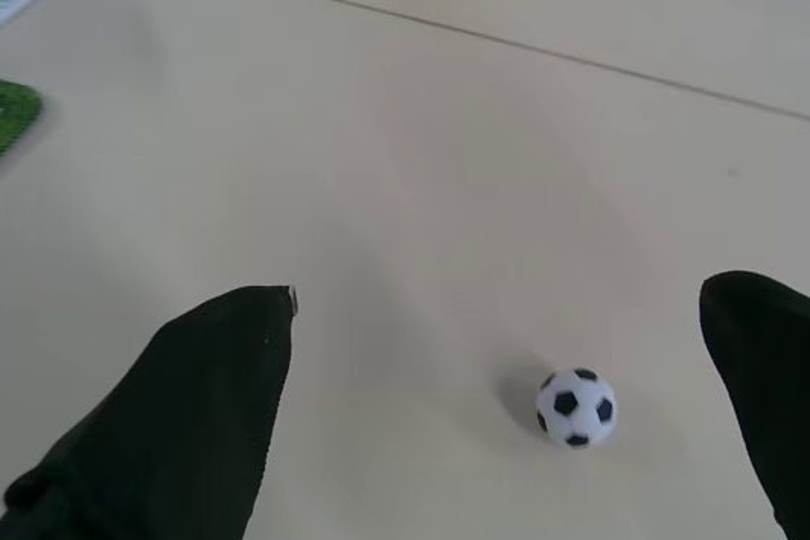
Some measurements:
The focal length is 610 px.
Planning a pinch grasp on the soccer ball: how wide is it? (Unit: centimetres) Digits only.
2.2
